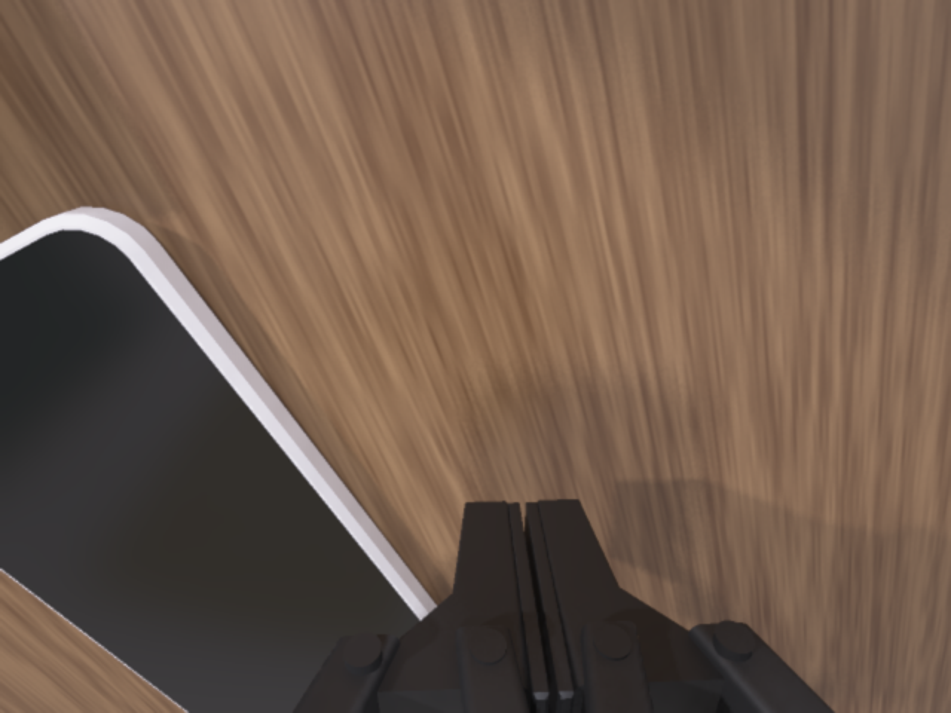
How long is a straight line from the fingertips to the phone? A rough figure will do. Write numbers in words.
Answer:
Seventy-one millimetres
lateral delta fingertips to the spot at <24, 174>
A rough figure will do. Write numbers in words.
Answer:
Left eighty-two millimetres
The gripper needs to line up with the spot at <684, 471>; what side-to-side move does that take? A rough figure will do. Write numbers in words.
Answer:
Right forty-one millimetres
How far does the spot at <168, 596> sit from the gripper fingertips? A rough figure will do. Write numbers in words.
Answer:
Eighty-five millimetres
